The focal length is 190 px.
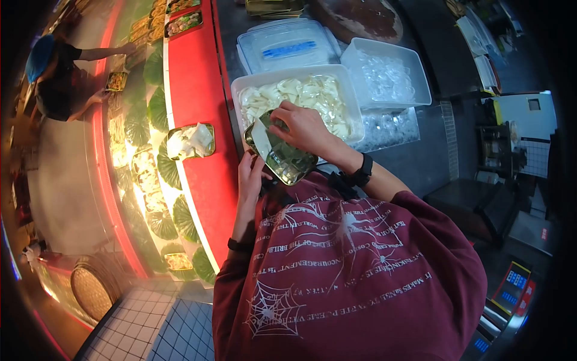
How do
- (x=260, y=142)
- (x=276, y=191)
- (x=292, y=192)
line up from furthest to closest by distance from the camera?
(x=276, y=191) → (x=292, y=192) → (x=260, y=142)

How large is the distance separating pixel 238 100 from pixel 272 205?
324mm

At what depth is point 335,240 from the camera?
264 millimetres

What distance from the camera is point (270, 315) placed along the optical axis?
7.33 inches

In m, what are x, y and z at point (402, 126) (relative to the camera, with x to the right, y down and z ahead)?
(0.519, -0.211, 0.641)

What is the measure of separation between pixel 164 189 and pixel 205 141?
0.388 metres

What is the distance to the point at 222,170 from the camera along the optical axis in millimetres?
598

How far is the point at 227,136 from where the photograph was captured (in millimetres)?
587

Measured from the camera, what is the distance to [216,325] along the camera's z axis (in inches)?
8.43

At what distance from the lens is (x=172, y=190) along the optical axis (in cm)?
73.0

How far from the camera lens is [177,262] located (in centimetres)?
82.7

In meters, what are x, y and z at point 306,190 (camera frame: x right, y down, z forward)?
(0.064, 0.034, 0.444)

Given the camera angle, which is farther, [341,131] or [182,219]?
[182,219]

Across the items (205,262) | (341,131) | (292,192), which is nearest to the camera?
(292,192)

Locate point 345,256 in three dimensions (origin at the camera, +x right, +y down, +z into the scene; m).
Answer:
(0.089, 0.109, 0.225)

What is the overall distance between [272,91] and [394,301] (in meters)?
0.563

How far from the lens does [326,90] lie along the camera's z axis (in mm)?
526

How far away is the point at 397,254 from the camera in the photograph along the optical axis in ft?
0.658

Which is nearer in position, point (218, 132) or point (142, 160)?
point (218, 132)

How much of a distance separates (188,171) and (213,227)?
0.216 metres

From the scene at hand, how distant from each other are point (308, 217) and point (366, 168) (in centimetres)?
14.7

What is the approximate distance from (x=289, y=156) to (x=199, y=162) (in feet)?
1.067

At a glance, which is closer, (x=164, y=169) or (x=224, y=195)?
(x=224, y=195)
